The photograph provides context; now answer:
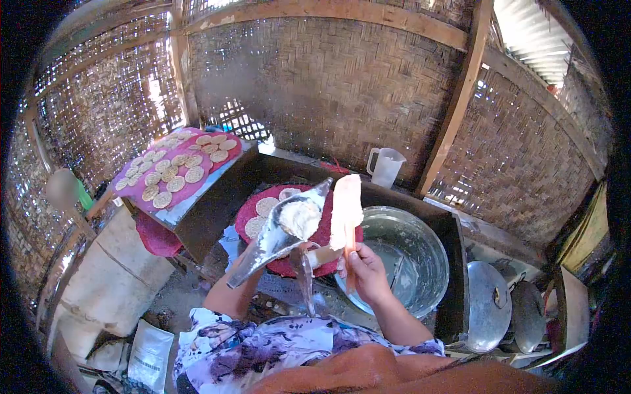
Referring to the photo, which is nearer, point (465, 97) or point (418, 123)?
point (465, 97)

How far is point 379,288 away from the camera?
30.1 centimetres

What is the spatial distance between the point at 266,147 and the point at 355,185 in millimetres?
907

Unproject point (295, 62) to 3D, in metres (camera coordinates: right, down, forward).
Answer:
(-0.087, -0.583, 0.720)

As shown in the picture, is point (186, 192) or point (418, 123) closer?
point (186, 192)

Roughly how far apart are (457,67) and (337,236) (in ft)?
2.40

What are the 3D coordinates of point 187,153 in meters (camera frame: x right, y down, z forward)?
(-0.555, -0.194, 0.732)

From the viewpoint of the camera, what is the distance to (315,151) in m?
1.03

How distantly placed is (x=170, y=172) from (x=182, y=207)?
214mm

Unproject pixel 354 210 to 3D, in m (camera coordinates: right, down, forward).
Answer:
(0.059, 0.019, 0.303)

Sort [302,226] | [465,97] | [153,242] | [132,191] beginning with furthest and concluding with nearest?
[153,242] → [132,191] → [465,97] → [302,226]

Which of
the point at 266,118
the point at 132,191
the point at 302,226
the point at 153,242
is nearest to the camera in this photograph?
the point at 302,226

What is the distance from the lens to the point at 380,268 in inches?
12.17

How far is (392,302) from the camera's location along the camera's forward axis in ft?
0.99

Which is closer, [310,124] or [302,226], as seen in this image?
[302,226]

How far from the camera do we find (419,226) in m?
0.70

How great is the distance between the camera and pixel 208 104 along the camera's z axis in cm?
108.2

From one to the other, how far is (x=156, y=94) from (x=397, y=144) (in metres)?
1.41

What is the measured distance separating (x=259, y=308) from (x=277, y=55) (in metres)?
1.01

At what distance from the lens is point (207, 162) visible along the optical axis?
0.70 m

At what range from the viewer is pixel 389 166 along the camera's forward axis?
834mm

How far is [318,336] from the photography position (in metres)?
0.29

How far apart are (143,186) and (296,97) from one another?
772 millimetres
